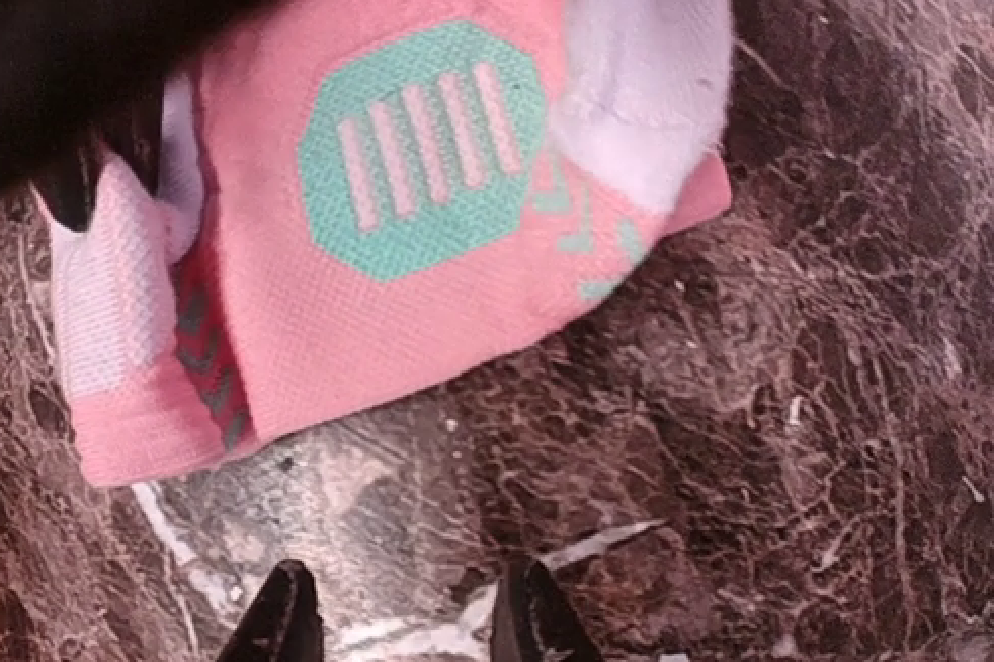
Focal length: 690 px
Question: How far from the tips of my gripper is the pink fabric sock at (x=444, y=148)? Report lengths in mm. Answer in JSON.
Answer: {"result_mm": 80}

